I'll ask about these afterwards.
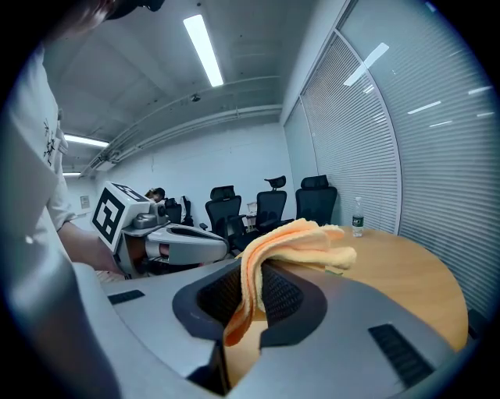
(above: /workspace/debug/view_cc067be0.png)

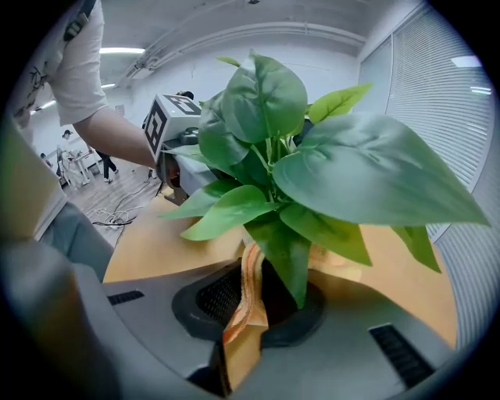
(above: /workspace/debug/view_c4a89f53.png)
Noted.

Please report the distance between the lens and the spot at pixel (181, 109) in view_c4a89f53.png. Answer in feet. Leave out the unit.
0.4
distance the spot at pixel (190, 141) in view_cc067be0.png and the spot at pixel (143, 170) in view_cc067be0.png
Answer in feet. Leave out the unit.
6.3
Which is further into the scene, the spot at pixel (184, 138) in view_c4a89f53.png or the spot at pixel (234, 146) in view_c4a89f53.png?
spot at pixel (184, 138) in view_c4a89f53.png
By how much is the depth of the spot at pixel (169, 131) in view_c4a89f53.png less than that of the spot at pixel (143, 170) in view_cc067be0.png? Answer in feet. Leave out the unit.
9.5
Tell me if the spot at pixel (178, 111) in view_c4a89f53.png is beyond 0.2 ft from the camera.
Yes
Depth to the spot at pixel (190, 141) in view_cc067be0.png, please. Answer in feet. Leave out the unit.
9.5
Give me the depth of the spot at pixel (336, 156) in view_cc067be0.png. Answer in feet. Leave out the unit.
3.6
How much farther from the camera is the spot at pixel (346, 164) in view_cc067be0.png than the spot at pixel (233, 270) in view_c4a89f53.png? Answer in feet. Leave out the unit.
2.9
